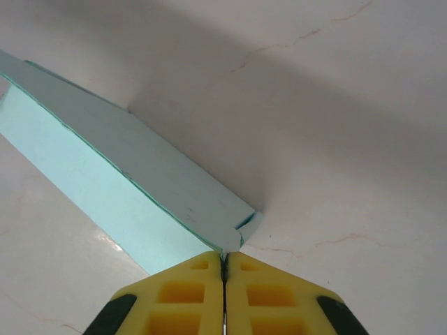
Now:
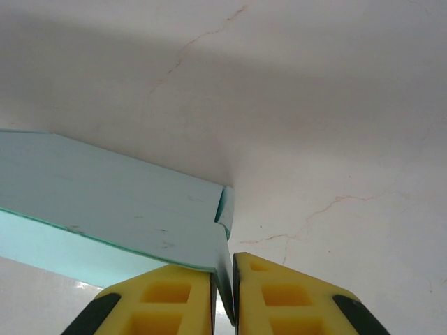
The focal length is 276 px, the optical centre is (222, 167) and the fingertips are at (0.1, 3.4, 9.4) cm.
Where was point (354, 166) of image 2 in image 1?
[380, 209]
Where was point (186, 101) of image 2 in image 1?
[238, 102]
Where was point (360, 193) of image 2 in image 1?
[377, 238]
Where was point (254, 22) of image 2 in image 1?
[324, 45]
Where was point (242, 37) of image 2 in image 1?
[308, 56]
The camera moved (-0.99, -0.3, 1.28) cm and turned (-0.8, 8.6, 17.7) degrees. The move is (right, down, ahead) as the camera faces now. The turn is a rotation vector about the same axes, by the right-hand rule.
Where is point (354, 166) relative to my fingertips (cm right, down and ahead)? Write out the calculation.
In image 1: (380, 209)
Lens distortion: small
Without the rotation = (380, 209) rotated by (0.8, -8.6, -17.7) degrees = (334, 162)
Shift in x = 334 - 354 = -20 px
Pixels from centre = 334 - 222 = 112 px
Depth = (focal length × move right - pixels from centre × move ahead) / shift = (276 × (-0.99) - 112 × 1.28) / (-20) = (-273.24 - 143.36) / (-20) = -416.6 / (-20) = 20.8 cm
Right of the camera ≈ 10.1 cm
Down from the camera ≈ -0.1 cm
From the fingertips = (right, down, depth) - fingertips = (10.1, -0.1, 20.8) - (0.1, 3.4, 9.4) = (10.0, -3.5, 11.4) cm
Between the fingers? no
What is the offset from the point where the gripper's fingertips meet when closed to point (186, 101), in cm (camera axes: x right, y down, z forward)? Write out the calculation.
In image 1: (238, 102)
Lens distortion: small, but the shift is too small to rely on once the turn is undone
Estimated depth ≈ 21.6 cm
Right of the camera = (x - centre x) × depth / focal length = (186 - 222) × 21.6 / 276 = -2.8 cm
Down from the camera = (y - centre y) × depth / focal length = (101 - 167) × 21.6 / 276 = -5.2 cm
From the fingertips = (right, down, depth) - fingertips = (-2.8, -5.2, 21.6) - (0.1, 3.4, 9.4) = (-2.9, -8.6, 12.2) cm
Between the fingers? no
